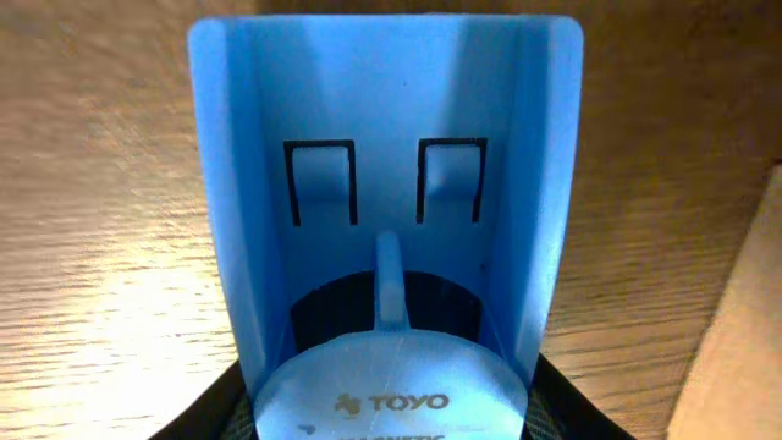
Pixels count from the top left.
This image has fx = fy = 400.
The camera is 78 millimeters above the work surface.
